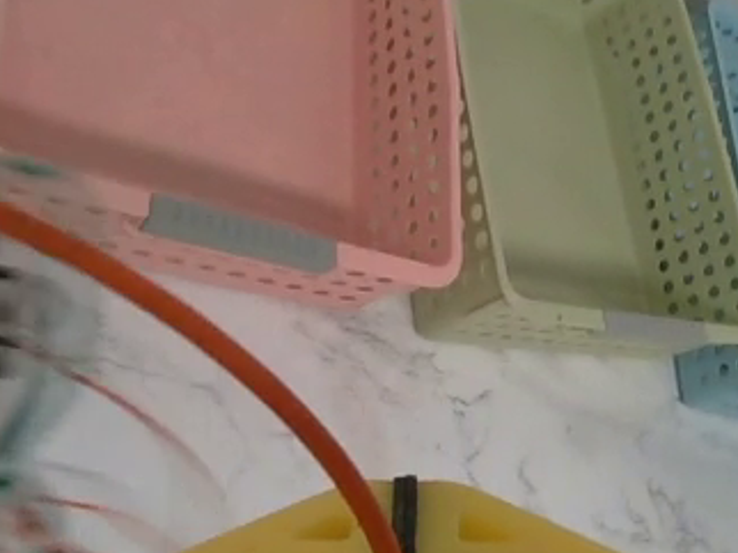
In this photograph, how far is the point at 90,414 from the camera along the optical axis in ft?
1.231

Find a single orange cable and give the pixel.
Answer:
(127, 285)

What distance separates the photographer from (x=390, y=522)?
80mm

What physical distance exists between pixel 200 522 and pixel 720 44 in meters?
0.511

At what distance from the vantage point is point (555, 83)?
620 millimetres

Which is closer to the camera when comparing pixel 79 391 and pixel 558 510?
pixel 79 391

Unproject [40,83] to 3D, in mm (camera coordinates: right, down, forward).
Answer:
(-150, -88, 410)

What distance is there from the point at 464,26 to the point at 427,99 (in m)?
0.164

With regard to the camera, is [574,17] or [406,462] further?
[574,17]

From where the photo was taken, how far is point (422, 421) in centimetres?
46.4

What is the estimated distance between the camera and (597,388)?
540mm

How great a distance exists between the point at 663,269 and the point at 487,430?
0.185m

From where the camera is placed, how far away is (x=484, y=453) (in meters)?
0.477

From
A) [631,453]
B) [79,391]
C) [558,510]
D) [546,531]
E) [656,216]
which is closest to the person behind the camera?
[546,531]

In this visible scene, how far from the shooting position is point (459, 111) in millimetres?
437

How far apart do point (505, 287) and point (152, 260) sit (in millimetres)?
159

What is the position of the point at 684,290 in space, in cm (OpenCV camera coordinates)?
(20.2, 0.9, 56.6)

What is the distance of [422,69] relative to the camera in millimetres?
462
